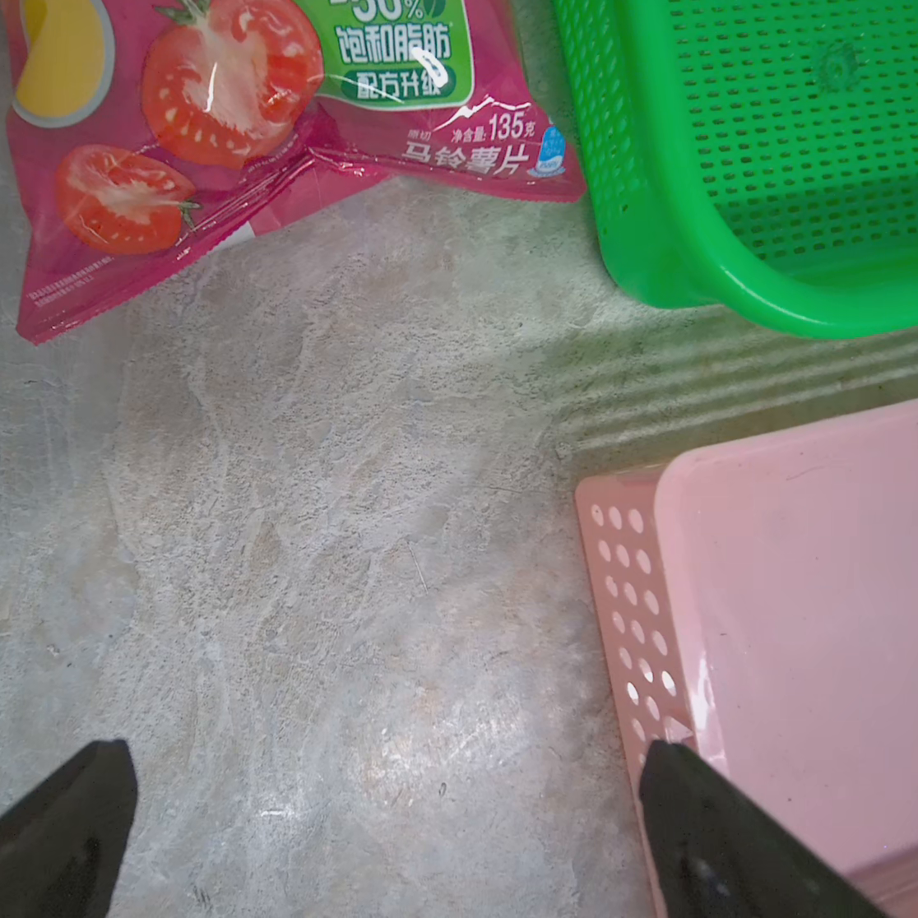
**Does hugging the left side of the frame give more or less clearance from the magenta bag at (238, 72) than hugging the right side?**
less

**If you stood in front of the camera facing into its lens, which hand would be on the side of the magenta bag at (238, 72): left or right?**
right

